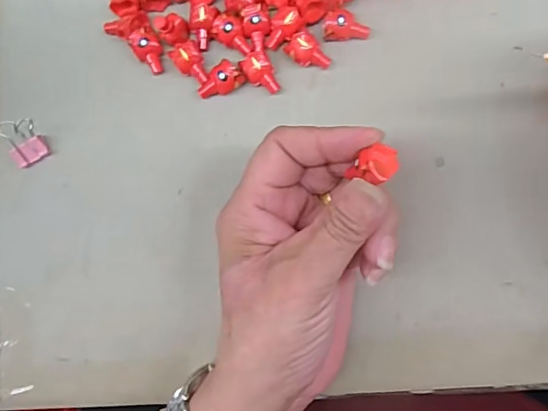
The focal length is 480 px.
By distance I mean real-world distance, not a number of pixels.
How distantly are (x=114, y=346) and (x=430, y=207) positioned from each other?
0.19 m

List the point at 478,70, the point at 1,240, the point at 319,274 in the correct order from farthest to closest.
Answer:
1. the point at 1,240
2. the point at 478,70
3. the point at 319,274

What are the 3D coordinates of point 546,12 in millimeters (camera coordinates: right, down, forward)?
(147, -105, 252)

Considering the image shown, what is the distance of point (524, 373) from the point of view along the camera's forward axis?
0.25 meters

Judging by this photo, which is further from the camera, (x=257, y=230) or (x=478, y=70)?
(x=478, y=70)

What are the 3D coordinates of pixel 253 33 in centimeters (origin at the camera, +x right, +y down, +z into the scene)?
(-1.1, -9.7, 26.1)

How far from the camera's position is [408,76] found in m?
0.26

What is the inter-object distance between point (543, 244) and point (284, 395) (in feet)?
0.49

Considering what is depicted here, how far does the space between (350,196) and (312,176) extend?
3.2 cm

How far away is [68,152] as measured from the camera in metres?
0.28

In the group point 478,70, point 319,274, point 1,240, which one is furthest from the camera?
point 1,240

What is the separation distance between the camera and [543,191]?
246 mm

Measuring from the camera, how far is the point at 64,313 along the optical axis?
0.27 meters

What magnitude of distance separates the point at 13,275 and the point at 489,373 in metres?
0.26

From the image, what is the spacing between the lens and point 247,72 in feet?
0.84

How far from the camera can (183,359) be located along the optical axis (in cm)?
26.9

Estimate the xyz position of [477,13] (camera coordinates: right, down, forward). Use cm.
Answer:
(11.1, -10.5, 25.5)

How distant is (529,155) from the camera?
0.25 m

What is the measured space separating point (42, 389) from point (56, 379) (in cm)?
1.0

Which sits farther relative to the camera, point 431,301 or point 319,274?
point 431,301

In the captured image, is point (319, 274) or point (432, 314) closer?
point (319, 274)

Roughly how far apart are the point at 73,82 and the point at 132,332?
0.15 metres

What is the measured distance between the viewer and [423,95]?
0.838 ft
